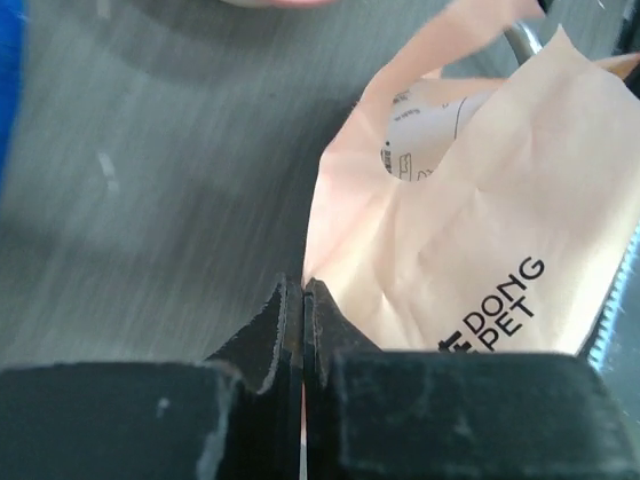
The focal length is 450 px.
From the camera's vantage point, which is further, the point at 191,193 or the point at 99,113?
the point at 191,193

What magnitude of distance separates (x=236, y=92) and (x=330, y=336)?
8.92 inches

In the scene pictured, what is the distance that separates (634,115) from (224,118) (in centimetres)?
21.3

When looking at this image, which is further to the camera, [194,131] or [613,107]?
[194,131]

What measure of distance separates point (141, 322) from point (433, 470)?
0.263 metres

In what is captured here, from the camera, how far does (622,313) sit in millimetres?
489

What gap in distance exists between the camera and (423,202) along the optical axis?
0.159 m

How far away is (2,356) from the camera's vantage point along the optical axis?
0.233 meters

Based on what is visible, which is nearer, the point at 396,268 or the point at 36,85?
the point at 396,268

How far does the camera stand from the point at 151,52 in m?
0.256

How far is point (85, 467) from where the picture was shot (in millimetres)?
30

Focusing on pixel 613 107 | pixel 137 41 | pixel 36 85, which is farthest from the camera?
pixel 137 41

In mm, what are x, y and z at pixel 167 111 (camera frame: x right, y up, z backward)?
(-90, 76, -263)

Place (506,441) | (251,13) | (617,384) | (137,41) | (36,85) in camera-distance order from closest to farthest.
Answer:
1. (506,441)
2. (36,85)
3. (137,41)
4. (251,13)
5. (617,384)

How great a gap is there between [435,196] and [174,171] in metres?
0.170

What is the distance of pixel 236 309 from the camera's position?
0.955 feet

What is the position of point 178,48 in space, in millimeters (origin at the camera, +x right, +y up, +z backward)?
(-85, 114, -263)

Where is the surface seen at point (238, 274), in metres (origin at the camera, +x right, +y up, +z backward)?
(-0.053, -0.022, -0.290)

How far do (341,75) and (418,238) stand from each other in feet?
0.645

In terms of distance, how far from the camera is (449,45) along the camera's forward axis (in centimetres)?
15.4

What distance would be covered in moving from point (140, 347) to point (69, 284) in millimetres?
54

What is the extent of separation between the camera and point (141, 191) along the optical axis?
260mm

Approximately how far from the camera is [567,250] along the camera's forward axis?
0.145m
